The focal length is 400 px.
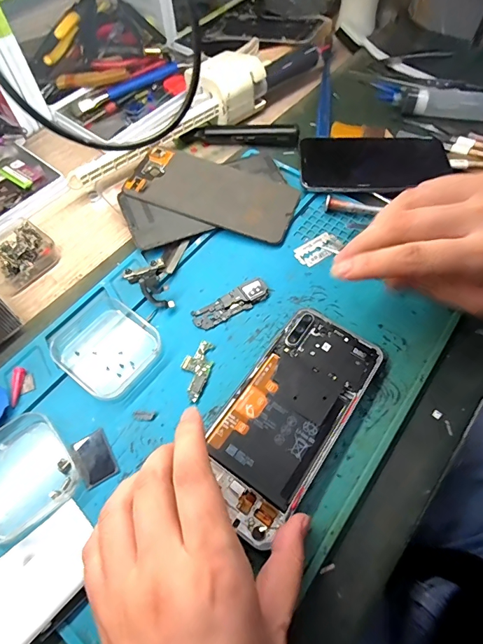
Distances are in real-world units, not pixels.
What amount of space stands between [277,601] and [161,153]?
1.183 ft

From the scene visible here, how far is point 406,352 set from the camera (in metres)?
0.290

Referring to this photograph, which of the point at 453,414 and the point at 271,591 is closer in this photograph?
the point at 271,591

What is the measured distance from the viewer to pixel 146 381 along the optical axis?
28.3cm

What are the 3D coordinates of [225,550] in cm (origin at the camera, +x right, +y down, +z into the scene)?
(-0.7, 9.7, 16.8)

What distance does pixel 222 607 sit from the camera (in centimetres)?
15.6

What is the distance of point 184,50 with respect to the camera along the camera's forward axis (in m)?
0.488

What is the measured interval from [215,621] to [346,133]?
16.63 inches

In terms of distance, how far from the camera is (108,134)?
1.450 feet

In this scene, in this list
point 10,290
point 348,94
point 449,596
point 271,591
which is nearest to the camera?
point 271,591

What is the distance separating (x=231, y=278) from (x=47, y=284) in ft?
0.508

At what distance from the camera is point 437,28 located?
515 mm

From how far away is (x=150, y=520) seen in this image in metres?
0.185

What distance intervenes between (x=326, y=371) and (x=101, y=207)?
0.259 metres

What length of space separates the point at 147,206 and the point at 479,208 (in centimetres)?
25.5

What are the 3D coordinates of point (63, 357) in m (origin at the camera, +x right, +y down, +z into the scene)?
(-0.129, 0.026, 0.286)

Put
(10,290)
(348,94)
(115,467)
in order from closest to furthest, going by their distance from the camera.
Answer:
(115,467) < (10,290) < (348,94)

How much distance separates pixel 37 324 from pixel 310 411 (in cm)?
21.9

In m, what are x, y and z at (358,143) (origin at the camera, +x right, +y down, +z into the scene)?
(0.118, -0.180, 0.398)

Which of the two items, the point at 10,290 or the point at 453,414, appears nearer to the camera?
the point at 453,414

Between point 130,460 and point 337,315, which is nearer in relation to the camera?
point 130,460

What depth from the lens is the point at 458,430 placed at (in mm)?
262

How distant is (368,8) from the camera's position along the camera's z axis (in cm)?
48.7
